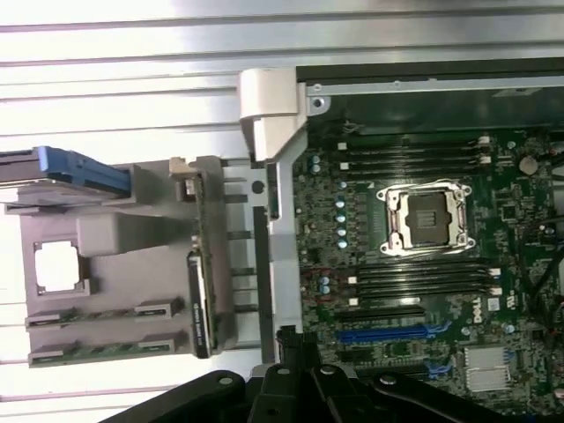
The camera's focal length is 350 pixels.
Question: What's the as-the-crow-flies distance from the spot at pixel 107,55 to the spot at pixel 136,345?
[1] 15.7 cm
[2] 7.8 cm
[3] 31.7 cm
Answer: 3

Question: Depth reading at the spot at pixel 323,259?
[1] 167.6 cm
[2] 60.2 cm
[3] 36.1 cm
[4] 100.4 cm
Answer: 3

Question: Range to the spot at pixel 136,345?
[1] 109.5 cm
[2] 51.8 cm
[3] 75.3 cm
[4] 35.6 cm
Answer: 4

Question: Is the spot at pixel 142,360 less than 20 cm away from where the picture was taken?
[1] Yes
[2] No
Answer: 2

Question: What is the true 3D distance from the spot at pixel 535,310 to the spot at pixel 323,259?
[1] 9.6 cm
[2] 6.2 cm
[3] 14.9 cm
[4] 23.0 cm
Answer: 4

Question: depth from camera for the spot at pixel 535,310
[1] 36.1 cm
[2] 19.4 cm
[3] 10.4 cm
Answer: 1

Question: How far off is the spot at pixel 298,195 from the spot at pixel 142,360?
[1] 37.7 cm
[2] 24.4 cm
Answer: 2

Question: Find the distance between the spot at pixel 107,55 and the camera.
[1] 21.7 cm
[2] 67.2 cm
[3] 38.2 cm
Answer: 3

